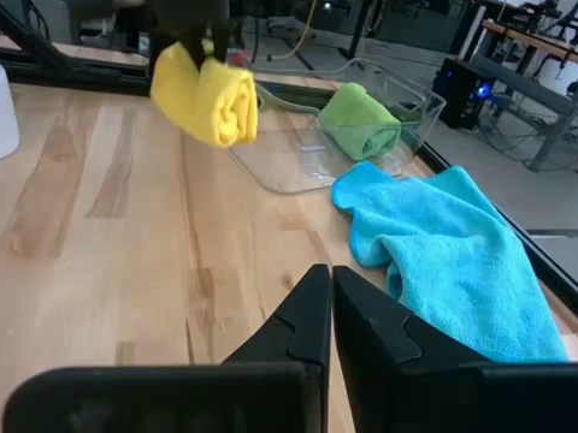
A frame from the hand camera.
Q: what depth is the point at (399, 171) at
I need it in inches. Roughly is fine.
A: It's about 21in away.
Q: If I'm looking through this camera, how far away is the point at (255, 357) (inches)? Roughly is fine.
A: 2in from the camera.
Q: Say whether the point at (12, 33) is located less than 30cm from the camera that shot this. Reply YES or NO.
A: NO
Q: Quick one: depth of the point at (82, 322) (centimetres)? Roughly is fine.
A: The camera is 26cm from the point at (82, 322).
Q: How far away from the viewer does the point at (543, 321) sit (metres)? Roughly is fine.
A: Close to 0.33m.
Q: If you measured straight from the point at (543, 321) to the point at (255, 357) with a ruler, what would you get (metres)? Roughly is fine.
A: Roughly 0.36m.
